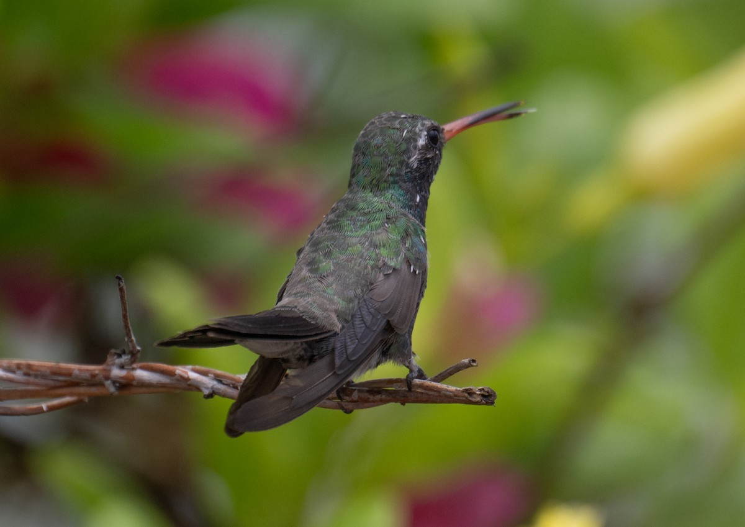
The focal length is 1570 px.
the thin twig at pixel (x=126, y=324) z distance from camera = 309 mm
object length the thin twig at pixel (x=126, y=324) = 18 mm
